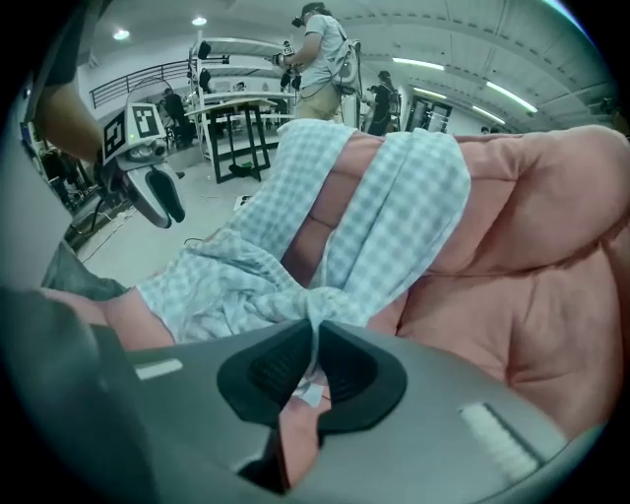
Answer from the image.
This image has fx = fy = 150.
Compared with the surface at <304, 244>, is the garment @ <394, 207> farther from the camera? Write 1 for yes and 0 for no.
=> 0
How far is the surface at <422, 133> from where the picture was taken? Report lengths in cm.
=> About 16.4 cm
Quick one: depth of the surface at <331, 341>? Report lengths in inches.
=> About 3.5 in
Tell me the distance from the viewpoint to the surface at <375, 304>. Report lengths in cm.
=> About 17.2 cm
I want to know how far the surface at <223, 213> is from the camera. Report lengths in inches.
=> About 39.0 in
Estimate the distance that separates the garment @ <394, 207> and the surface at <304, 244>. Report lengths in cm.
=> About 14.4 cm
